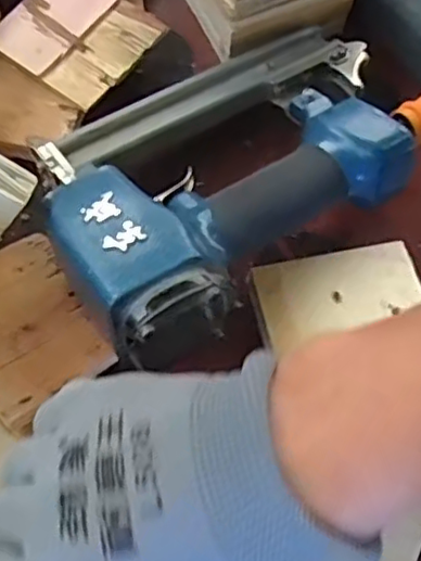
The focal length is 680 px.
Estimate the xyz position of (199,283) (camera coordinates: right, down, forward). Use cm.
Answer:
(-0.6, 0.2, 32.3)

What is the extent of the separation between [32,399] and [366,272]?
0.645 ft

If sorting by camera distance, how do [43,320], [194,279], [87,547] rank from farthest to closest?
[43,320]
[194,279]
[87,547]

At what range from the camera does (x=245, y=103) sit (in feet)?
1.42

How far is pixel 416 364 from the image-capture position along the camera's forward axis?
221 mm

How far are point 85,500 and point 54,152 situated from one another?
23.5cm

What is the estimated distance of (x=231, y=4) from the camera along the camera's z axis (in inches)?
16.79

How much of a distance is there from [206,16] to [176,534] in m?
0.38

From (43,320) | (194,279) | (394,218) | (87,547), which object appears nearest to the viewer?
(87,547)

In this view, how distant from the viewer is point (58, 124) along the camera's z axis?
0.43 metres

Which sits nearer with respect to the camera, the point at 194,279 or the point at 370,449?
the point at 370,449

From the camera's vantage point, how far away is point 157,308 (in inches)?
12.16

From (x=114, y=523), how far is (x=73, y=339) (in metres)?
0.17

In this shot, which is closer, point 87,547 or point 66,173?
point 87,547

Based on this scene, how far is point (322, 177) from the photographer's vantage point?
375mm

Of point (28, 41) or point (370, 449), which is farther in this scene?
point (28, 41)

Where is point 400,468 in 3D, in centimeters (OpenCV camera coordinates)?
(5.6, 5.5, 20.5)

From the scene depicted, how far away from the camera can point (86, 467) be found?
0.714ft

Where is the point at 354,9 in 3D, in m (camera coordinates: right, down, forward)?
(0.096, -0.183, 0.477)

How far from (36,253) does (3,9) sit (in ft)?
0.66

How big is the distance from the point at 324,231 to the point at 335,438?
9.24 inches

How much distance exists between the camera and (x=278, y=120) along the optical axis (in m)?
0.44

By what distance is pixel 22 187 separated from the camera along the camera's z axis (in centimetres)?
33.4
